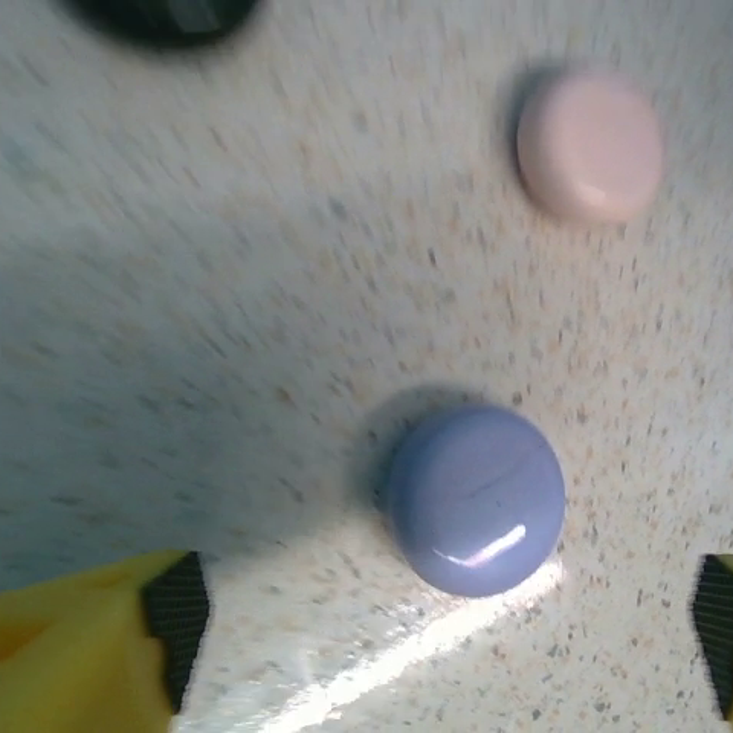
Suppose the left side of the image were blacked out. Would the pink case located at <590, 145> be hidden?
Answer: No
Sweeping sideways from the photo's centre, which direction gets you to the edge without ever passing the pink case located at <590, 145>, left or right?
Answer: Left
